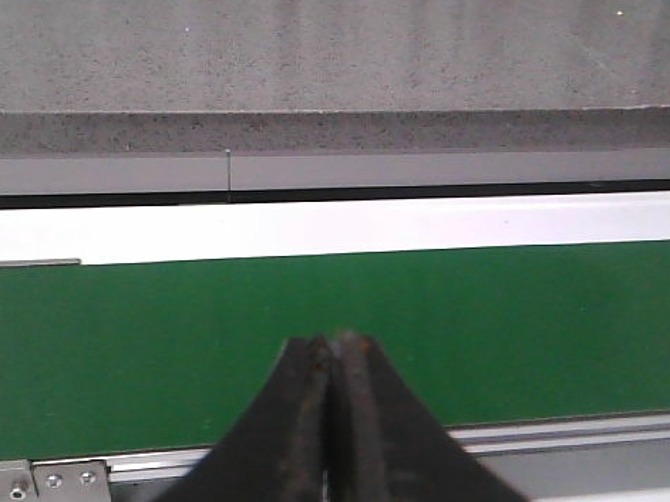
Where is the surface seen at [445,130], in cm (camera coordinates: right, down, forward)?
(9.8, -10.7, 61.5)

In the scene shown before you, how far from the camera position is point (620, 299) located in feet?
1.490

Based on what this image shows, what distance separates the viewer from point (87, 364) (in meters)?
0.392

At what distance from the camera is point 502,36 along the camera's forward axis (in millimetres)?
750

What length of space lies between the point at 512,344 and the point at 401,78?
32.2 cm

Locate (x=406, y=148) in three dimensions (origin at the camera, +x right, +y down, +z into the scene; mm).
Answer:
(64, -92, 624)

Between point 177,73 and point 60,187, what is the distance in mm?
147

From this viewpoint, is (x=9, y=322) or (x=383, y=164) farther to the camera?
(x=383, y=164)

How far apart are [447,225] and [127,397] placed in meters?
0.346

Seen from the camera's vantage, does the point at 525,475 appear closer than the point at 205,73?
Yes

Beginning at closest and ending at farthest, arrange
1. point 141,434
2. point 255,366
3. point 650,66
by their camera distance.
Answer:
point 141,434 → point 255,366 → point 650,66

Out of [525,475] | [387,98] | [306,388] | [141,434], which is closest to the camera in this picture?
[306,388]

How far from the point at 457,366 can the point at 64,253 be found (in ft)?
1.124

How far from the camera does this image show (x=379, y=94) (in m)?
0.622

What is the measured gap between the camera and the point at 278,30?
29.03 inches

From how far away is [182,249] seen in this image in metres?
0.586

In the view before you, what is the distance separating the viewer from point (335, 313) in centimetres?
43.3

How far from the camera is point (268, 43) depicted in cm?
70.7

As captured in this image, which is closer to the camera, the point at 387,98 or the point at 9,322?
the point at 9,322

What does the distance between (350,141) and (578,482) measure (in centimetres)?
32.8

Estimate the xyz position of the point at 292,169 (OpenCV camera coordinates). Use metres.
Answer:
(-0.039, -0.074, 0.634)

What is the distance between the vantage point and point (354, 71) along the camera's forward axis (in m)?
0.659

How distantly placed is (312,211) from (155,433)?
12.45 inches
